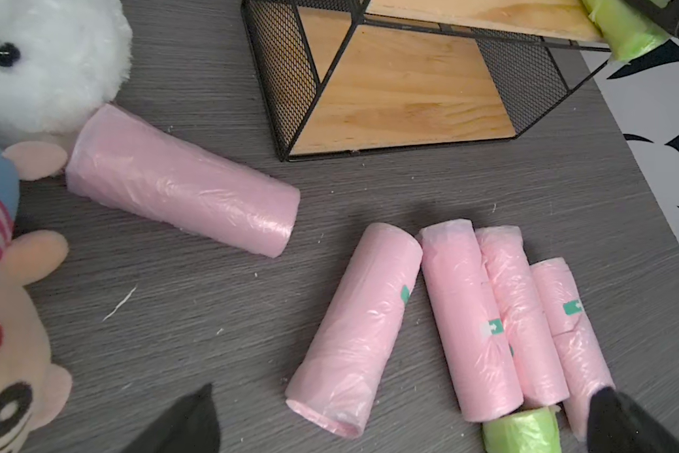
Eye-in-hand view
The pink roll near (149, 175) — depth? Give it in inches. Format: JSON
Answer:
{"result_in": 10.6}
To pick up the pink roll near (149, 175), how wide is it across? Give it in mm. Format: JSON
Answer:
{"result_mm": 50}
